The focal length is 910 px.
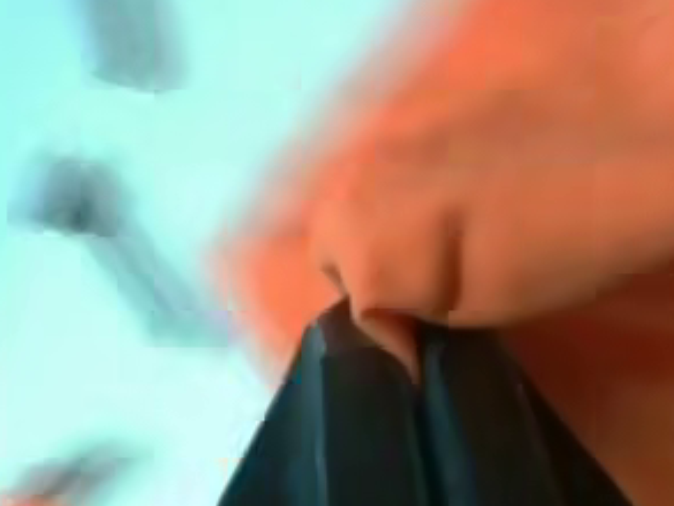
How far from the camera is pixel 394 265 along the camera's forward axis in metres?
0.08

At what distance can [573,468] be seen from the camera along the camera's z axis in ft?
0.23

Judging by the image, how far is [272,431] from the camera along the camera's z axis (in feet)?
0.24

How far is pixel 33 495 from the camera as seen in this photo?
47.2 cm

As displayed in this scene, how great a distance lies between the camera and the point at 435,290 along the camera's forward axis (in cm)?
7.9

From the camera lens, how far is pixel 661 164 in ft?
0.24

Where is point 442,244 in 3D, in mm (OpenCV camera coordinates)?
(9, -1, 79)

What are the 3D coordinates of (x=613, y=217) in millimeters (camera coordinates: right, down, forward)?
(22, -3, 74)

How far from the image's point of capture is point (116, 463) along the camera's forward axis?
43.4cm

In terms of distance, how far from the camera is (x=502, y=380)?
74mm

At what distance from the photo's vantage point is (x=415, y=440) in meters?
0.07

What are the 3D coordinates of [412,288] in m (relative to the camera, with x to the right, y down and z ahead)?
(0.006, 0.003, 0.079)
